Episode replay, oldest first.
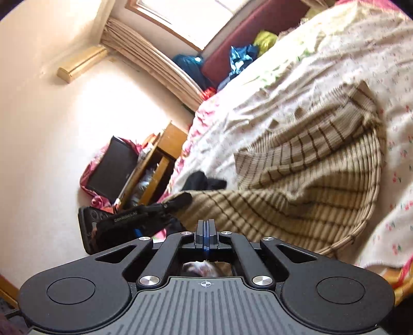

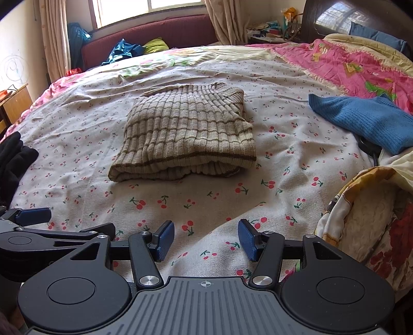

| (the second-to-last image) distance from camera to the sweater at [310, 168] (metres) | 0.33 |
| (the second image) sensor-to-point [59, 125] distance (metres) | 0.42 |
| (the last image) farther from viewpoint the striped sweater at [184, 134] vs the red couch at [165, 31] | red couch |
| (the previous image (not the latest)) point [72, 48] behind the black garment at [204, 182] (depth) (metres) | 1.13 |
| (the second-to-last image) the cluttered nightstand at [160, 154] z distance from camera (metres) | 1.73 |
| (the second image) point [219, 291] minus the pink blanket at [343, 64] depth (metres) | -0.39 |
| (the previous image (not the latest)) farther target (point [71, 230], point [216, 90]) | point [216, 90] |
